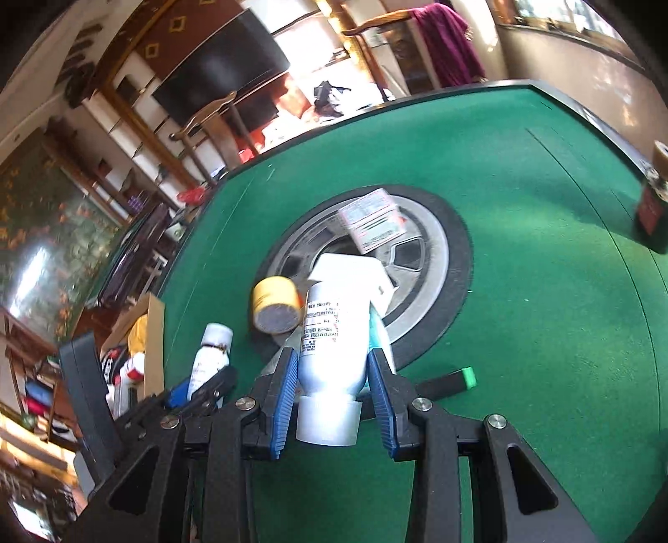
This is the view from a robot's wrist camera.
How much distance separates the camera from the yellow jar at (276,303)?
~21.3 cm

Quick one: depth of the spot at pixel (234,388)?
~22.9 cm

Tell me which of the spot at pixel (306,389) and the spot at pixel (269,173) is more distant from the lens.
The spot at pixel (269,173)

Q: distance between the spot at pixel (269,173) and the yellow jar at (276,303)?
~40.0 cm

How big is the depth gap between the spot at pixel (259,75) and the spot at pixel (487,276)?
~127.0 cm

Let me know the depth of the spot at pixel (389,486).
~12.3 cm

Checking: how far is the spot at pixel (474,453) from my camera right now?
~6.0 cm

